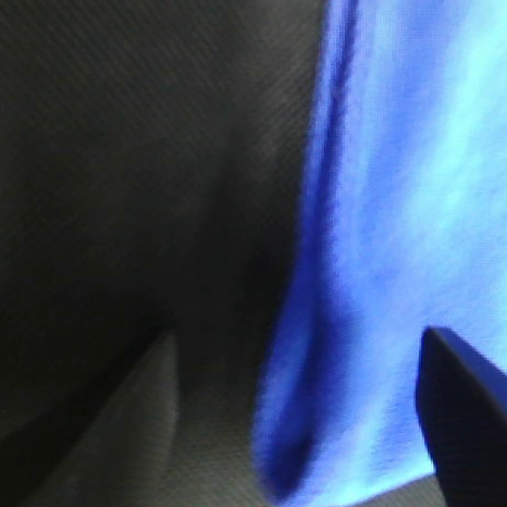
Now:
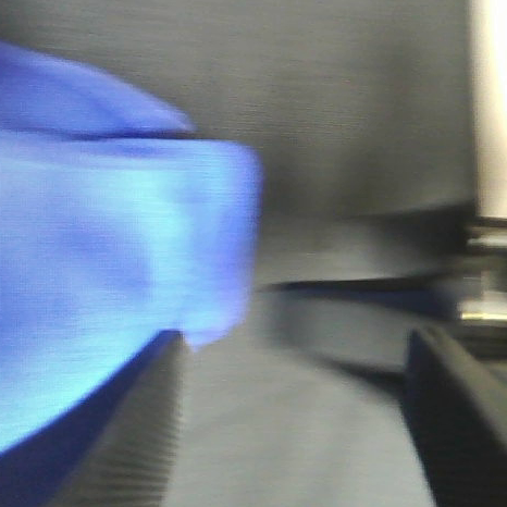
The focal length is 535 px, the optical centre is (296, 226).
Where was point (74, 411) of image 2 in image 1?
on the gripper
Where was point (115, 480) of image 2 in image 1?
on the gripper
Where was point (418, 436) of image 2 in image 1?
on the gripper
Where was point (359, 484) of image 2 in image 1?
out of view
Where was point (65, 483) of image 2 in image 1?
on the gripper
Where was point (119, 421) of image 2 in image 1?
on the gripper
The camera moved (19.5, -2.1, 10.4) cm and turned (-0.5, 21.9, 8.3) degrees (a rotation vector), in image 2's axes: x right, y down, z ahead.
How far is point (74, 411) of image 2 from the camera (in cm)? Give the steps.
Match in image 1: it moves with the camera, so can't triangulate
Depth by eye: about 8.3 cm
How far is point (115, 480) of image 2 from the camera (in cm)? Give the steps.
Match in image 1: it moves with the camera, so can't triangulate
Depth by eye: about 7.9 cm
